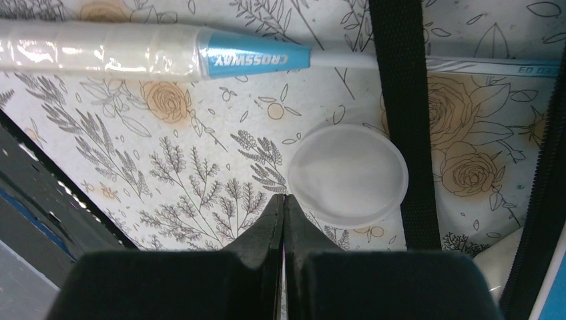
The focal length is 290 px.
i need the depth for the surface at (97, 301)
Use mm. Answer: 31 mm
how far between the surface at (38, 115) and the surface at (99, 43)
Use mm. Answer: 100 mm
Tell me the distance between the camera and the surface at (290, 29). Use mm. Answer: 135 mm
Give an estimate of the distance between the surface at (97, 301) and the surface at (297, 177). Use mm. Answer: 145 mm
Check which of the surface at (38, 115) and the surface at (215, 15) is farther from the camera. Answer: the surface at (38, 115)
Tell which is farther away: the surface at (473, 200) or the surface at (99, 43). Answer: the surface at (473, 200)
